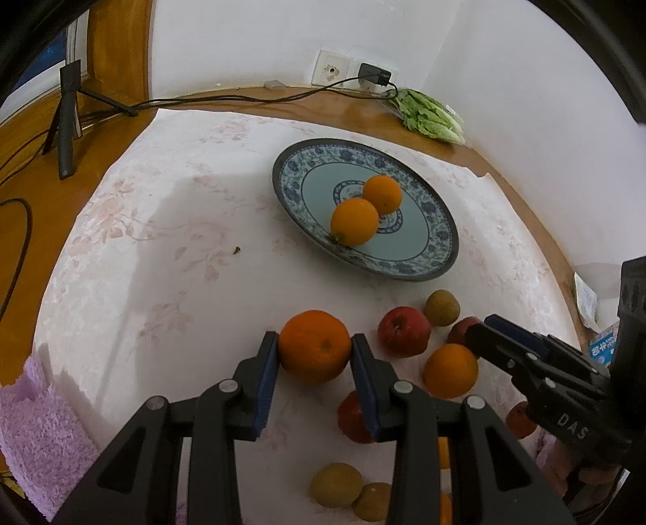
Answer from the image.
Determine whether the orange is narrower than 2 cm. (yes/no)
Answer: No.
Quick check: how far is the blue-patterned plate at pixel (439, 225) from the pale flowered tablecloth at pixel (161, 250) in centimeters?
Answer: 23.8 cm.
quick check: the blue-patterned plate or the orange closer to cam?
Answer: The orange.
i need the depth for the pale flowered tablecloth
Report lengths in centimeters.
Answer: 13.9 cm.
